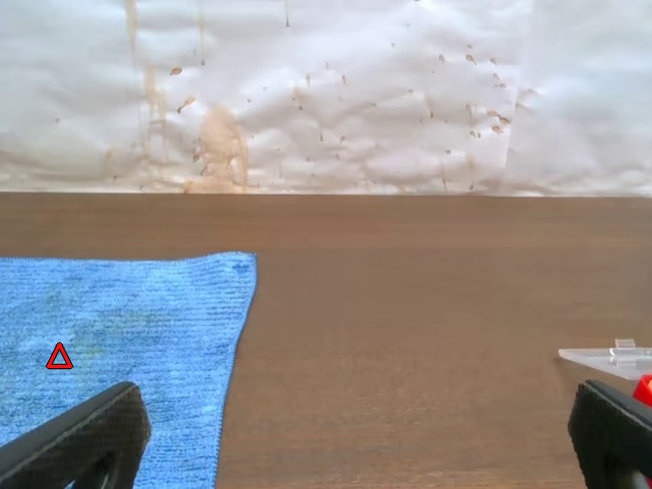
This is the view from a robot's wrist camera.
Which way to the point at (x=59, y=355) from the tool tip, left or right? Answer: left
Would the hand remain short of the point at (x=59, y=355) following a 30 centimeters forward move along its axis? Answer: nope
